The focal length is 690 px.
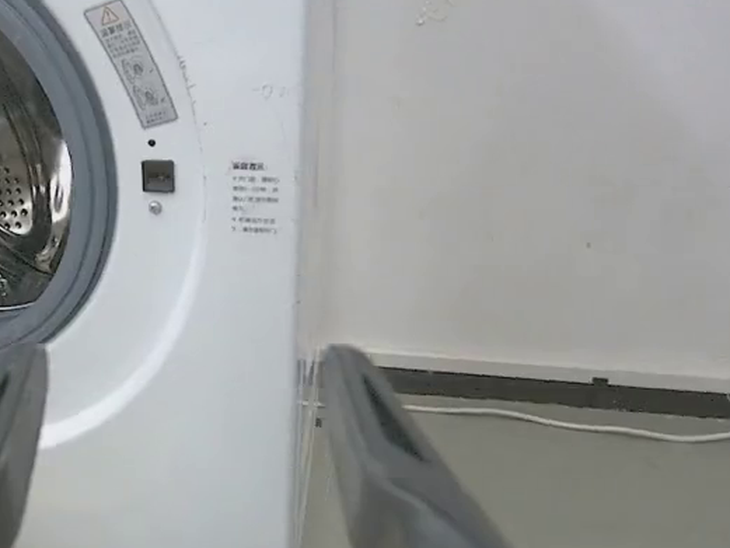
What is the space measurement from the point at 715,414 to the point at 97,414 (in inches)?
36.16

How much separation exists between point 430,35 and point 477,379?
0.494 meters

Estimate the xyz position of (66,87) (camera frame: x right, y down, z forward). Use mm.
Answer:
(-191, -124, 425)

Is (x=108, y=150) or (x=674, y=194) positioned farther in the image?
(x=674, y=194)

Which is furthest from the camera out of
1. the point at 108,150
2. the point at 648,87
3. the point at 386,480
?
the point at 648,87

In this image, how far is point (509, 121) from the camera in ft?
3.177

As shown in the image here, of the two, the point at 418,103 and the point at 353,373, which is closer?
the point at 353,373

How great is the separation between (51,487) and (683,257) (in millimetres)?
855

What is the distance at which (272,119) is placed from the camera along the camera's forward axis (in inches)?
16.53

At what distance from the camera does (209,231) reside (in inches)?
17.55

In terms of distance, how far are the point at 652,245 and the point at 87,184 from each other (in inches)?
31.50

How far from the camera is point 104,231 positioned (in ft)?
1.528

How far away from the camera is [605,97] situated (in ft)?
3.143

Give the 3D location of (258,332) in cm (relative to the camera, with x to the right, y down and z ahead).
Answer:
(-7.2, 4.0, 47.3)

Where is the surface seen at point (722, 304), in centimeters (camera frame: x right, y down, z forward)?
(45.7, 4.5, 106.2)

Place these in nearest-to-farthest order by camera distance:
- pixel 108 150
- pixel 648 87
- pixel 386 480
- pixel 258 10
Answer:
1. pixel 386 480
2. pixel 258 10
3. pixel 108 150
4. pixel 648 87

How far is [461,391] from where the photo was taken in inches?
43.86

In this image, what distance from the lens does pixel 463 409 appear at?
1.103 m

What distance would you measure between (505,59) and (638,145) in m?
0.197

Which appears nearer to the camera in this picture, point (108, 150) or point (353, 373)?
point (353, 373)

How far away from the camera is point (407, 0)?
35.93 inches

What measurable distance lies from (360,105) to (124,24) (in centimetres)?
56.7

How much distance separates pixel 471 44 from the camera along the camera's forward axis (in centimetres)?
93.2
